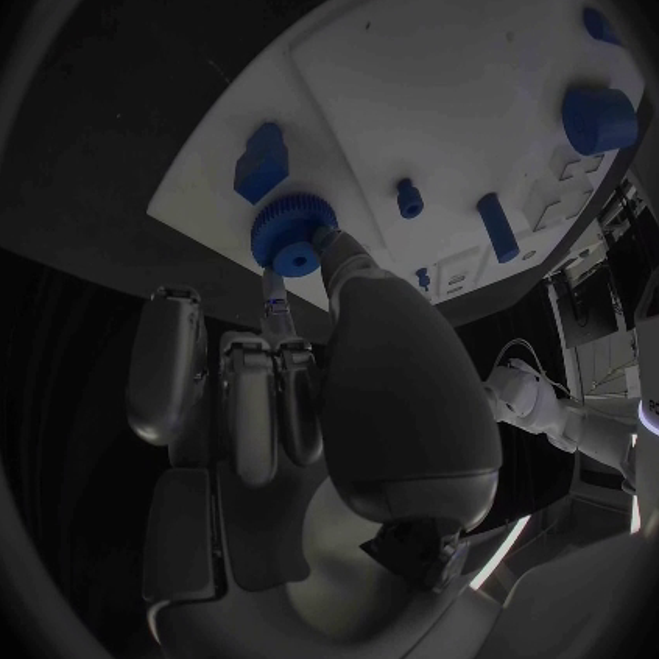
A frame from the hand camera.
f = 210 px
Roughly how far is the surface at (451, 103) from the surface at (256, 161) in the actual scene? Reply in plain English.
Roughly 8.7 cm.
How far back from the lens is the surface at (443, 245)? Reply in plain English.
Close to 18.9 cm.
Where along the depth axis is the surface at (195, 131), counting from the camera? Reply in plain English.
I'd say 7.0 cm.
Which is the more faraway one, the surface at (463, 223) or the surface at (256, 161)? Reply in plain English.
It's the surface at (463, 223).
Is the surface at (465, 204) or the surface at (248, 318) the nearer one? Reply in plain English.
Looks like the surface at (465, 204).
